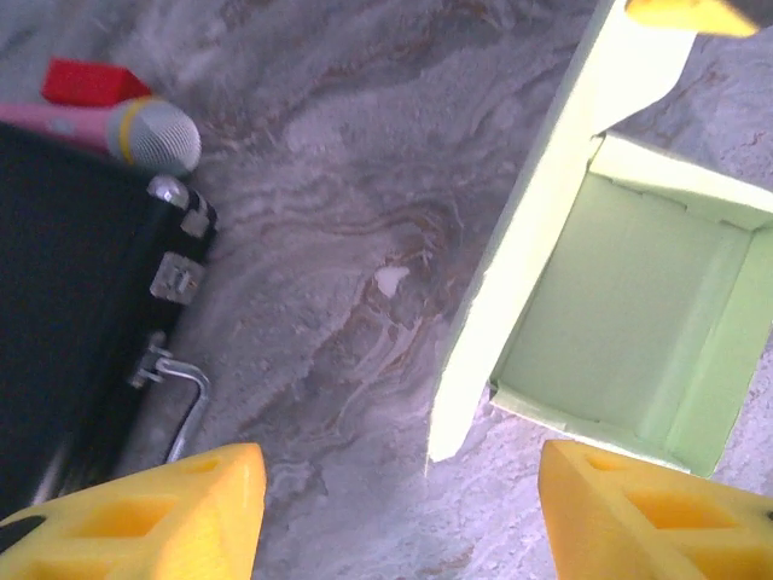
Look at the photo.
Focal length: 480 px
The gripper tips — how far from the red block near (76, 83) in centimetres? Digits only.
36.4

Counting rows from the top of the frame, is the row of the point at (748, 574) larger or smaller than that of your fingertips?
larger

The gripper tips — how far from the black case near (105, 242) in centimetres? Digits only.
23.8

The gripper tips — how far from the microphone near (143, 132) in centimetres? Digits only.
28.0

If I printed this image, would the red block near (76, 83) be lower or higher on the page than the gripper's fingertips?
higher

